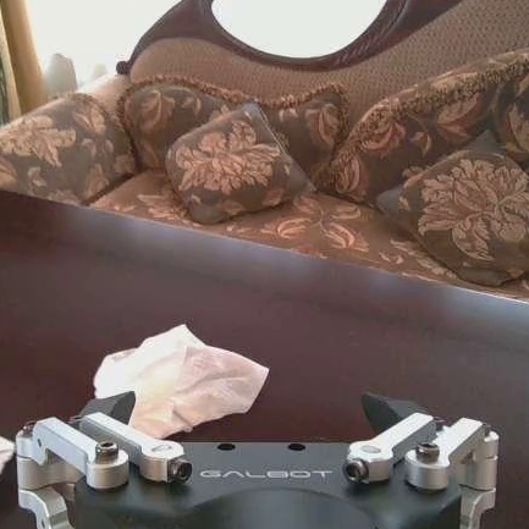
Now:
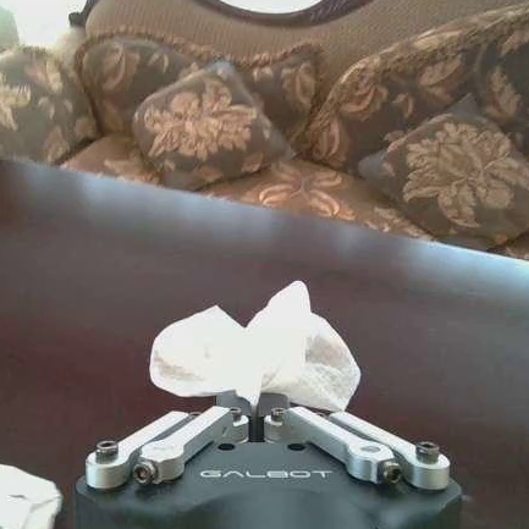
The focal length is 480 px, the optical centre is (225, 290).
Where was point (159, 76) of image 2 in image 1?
[192, 118]
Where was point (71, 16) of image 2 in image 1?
[119, 64]
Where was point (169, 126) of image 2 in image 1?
[197, 163]
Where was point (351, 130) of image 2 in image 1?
[370, 166]
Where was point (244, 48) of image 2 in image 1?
[273, 91]
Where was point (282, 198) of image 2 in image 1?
[300, 230]
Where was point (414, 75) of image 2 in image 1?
[432, 114]
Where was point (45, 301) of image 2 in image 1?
[36, 310]
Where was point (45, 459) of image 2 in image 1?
[12, 427]
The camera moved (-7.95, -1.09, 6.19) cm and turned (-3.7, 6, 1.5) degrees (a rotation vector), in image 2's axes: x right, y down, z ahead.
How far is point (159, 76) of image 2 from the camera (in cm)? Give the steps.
In image 1: (192, 118)
Lens distortion: small
With the camera's turn undone = (192, 118) rotated by (3.7, -6, -1.5) degrees = (134, 81)
Shift in x = 134 − 159 = -25 px
Pixels from centre = 134 − 225 = -91 px
Depth = (focal length × move right − pixels from centre × move ahead) ÷ shift = (480 × (-7.95) − (-91) × 6.19) ÷ (-25) = (-3816 − (-563.29)) ÷ (-25) = -3252.71 ÷ (-25) = 130.1 cm
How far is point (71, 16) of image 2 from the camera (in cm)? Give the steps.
In image 1: (119, 64)
Lens distortion: small
With the camera's turn undone = (119, 64) rotated by (3.7, -6, -1.5) degrees = (53, 21)
Shift in x = 53 − 71 = -18 px
Pixels from centre = 53 − 225 = -172 px
Depth = (focal length × move right − pixels from centre × move ahead) ÷ shift = (480 × (-7.95) − (-172) × 6.19) ÷ (-18) = (-3816 − (-1064.68)) ÷ (-18) = -2751.32 ÷ (-18) = 152.9 cm
